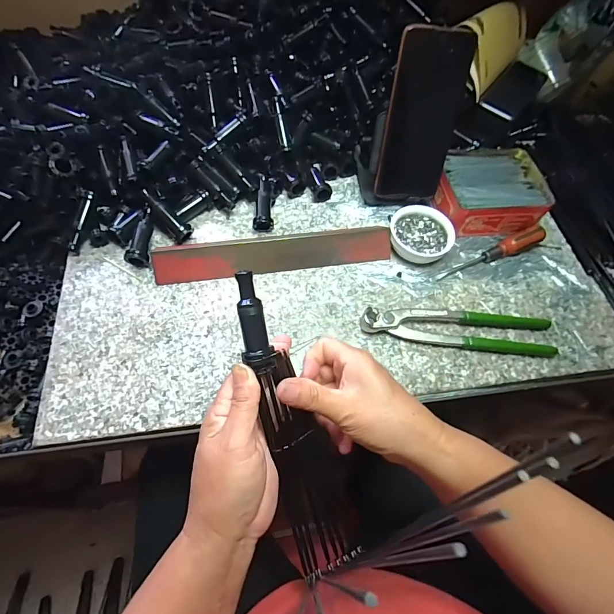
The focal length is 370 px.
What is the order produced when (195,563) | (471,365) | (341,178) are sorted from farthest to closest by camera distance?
(341,178)
(471,365)
(195,563)

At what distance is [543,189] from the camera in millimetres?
450

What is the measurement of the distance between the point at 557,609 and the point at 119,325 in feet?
1.411

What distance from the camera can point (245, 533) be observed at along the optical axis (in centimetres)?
24.3

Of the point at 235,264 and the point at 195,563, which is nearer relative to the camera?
the point at 195,563

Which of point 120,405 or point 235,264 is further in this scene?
point 235,264

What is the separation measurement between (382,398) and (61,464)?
0.963 metres

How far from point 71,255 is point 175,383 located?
19.5 cm

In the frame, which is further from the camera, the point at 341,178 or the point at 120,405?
the point at 341,178

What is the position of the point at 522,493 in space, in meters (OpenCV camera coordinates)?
(0.154, 0.134, 0.264)

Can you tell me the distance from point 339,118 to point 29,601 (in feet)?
4.125

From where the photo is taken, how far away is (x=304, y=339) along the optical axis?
37.6 cm

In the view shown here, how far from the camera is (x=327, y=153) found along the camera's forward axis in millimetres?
480

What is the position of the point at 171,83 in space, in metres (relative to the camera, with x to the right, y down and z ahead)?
(-0.166, -0.273, 0.451)

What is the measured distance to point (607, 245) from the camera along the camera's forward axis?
0.448 m

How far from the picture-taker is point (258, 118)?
453 mm

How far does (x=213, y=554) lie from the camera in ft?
0.751

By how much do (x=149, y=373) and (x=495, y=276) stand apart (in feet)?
1.288

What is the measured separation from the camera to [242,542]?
244 millimetres

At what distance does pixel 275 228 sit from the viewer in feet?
1.451

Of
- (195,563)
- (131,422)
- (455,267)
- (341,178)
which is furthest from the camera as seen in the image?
(341,178)

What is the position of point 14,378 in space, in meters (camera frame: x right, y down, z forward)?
(-0.278, 0.068, 0.351)

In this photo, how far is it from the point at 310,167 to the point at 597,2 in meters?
0.506
